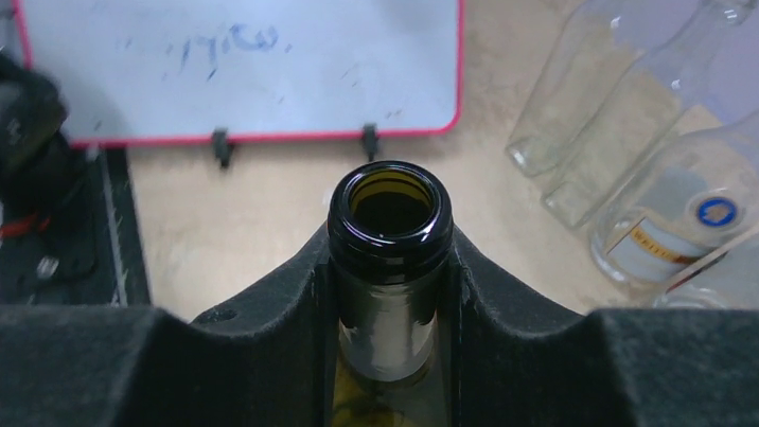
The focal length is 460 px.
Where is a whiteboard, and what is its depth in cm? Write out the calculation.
Position in the image: (232, 24)
Endpoints: (19, 31), (461, 31)
Span in the image = 461 - 19 = 442 px
Physical span: about 41.8 cm
Depth = focal length * physical span / span in the image = 460 * 41.8 / 442 = 43.5 cm
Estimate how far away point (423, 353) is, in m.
0.138
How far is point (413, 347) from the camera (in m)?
0.130
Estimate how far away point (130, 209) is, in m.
0.439
